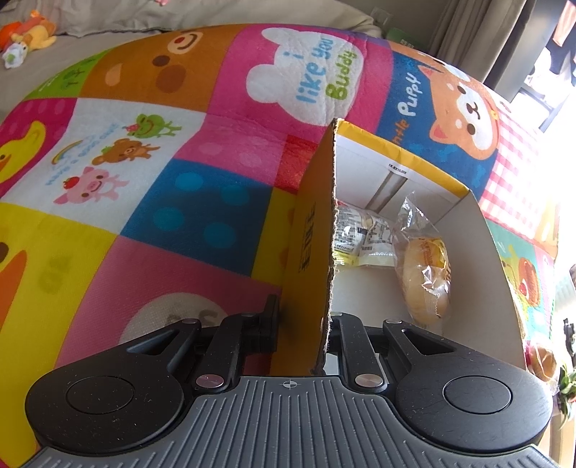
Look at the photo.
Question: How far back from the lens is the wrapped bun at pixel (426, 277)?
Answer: About 17.1 cm

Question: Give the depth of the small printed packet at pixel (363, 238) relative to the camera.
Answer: About 20.7 cm

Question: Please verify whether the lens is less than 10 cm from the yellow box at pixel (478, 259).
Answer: No

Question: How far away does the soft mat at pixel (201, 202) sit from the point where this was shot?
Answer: About 20.4 cm

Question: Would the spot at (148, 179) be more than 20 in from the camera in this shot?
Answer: No

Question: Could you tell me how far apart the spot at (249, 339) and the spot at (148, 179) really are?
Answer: About 17.8 cm

